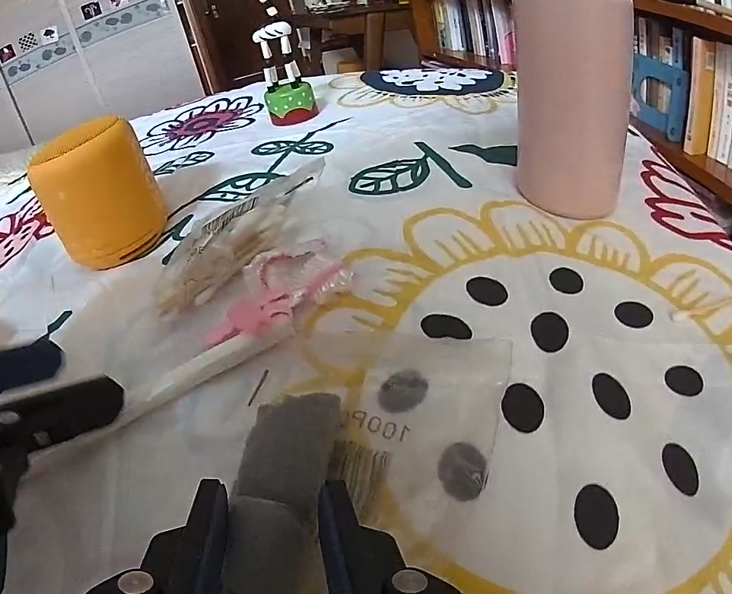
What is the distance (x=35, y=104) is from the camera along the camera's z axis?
276.7cm

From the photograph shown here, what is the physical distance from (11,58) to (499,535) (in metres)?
4.051

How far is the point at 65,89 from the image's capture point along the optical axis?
9.196ft

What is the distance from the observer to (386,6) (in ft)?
5.133

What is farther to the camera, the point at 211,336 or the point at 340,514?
the point at 211,336

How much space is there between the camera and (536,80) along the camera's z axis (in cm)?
21.3

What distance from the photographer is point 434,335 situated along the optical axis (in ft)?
0.608

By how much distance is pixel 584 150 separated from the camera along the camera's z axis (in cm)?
22.0

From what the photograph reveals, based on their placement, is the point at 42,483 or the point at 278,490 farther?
the point at 42,483

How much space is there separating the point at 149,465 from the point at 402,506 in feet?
0.303

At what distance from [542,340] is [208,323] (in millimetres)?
145

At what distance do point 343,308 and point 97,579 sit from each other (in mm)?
146

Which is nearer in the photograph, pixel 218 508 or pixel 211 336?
pixel 218 508

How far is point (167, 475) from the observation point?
14.6cm

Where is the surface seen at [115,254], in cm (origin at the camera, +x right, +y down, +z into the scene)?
(-14.7, -3.0, 25.1)

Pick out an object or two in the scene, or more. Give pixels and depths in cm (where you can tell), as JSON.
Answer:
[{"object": "clear zip bag", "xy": [434, 412]}, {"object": "folded grey cloth", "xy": [277, 488], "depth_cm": 11.1}, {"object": "tall pink tumbler", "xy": [569, 71], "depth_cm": 19.6}]

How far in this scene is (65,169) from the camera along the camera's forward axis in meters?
0.210

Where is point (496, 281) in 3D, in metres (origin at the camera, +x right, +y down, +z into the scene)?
(0.059, -0.008, 0.207)
